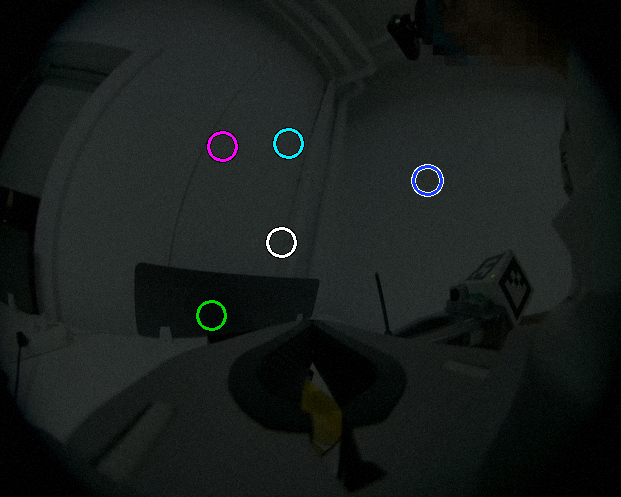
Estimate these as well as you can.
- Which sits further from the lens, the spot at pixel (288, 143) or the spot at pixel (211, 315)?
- The spot at pixel (288, 143).
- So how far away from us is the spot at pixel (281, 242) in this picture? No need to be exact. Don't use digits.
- Seven hundred seventy-six millimetres.
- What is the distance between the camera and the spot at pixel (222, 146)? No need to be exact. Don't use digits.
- Four hundred eighty-nine millimetres.
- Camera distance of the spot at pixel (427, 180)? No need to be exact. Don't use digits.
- Seven hundred forty-six millimetres.
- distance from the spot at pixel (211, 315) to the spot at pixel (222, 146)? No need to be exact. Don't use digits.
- Six hundred seventy millimetres.
